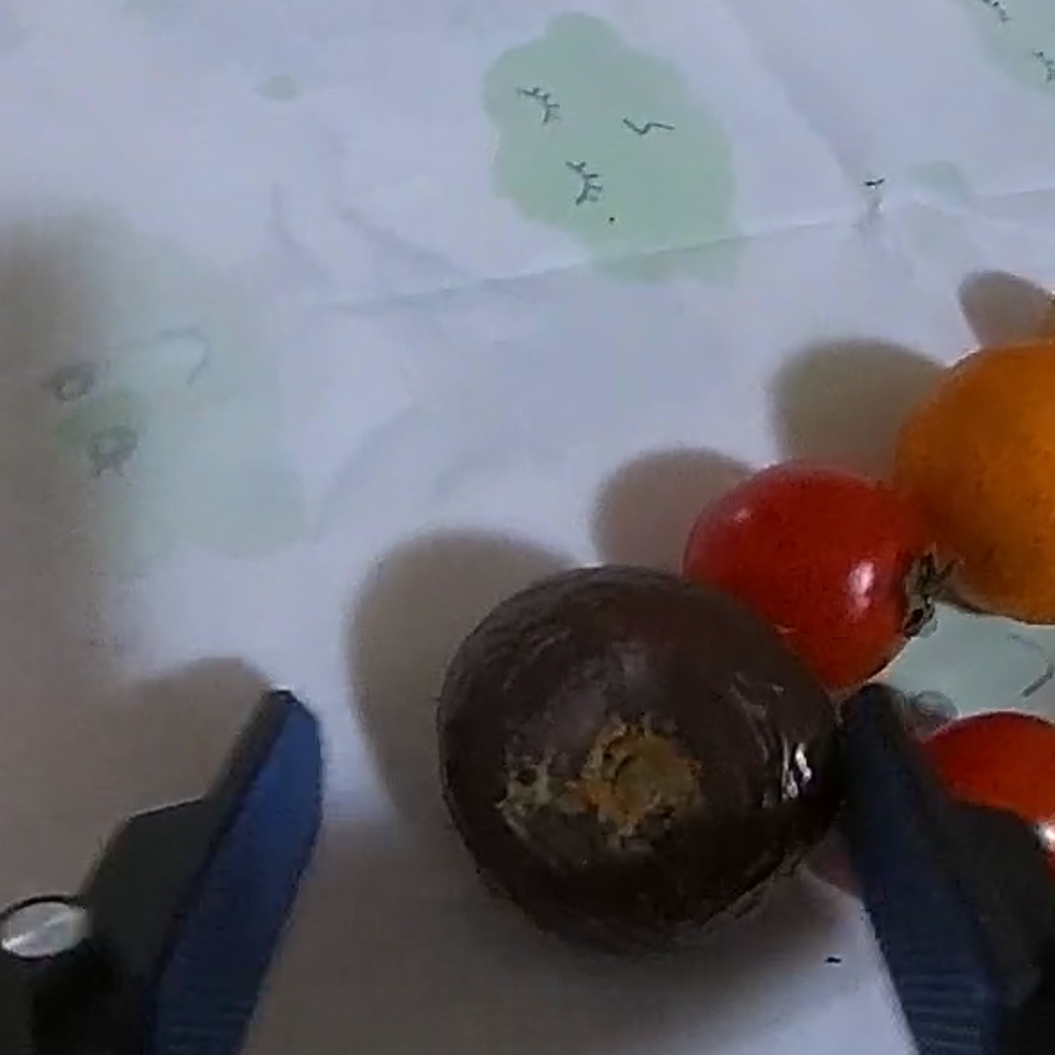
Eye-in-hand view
<question>In a left-to-right mirrored copy of this picture, which half holds the large orange near (1041, 461): left or right?</question>
<answer>left</answer>
<question>Going left to right through the image, is the dark purple fruit near (632, 737) the first of the large orange near (1041, 461) and the dark purple fruit near (632, 737) you would count?</question>
<answer>yes</answer>
